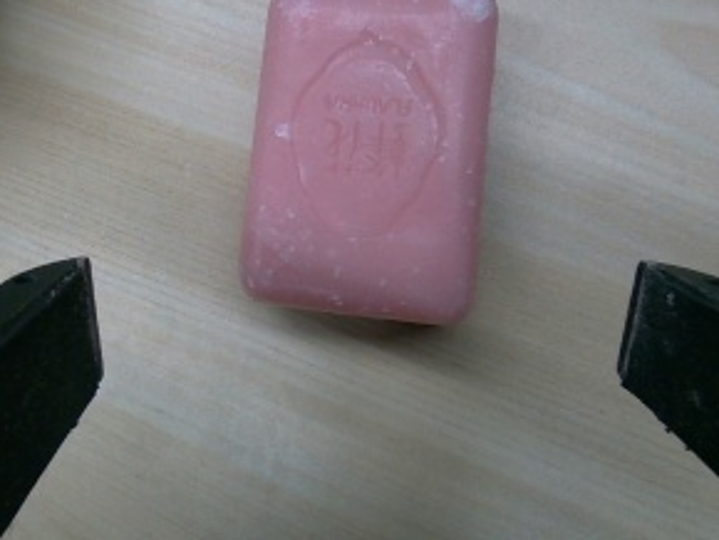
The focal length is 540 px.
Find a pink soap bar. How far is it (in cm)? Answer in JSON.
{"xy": [360, 229], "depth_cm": 11.6}
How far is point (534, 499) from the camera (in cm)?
13.6
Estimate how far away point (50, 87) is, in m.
0.16
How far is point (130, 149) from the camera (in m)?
0.16
